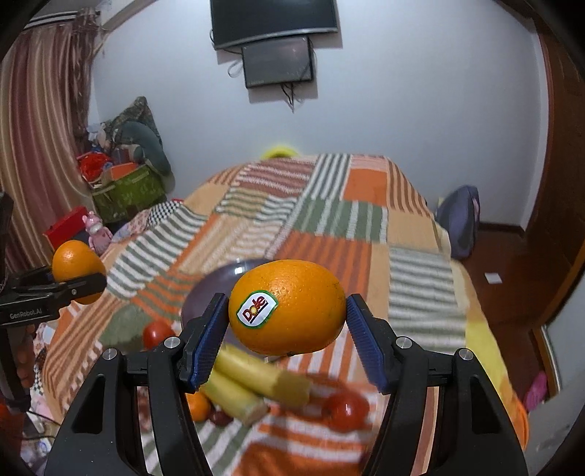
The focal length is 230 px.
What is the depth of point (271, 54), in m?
0.933
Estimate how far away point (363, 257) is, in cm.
38.3
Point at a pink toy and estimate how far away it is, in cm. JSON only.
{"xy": [97, 229], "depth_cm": 77.0}
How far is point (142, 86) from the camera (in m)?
1.160
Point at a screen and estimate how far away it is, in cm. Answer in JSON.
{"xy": [278, 66], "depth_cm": 97.5}
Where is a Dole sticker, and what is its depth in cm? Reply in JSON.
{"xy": [256, 309], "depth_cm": 9.2}
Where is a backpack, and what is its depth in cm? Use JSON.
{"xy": [459, 223], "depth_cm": 106.6}
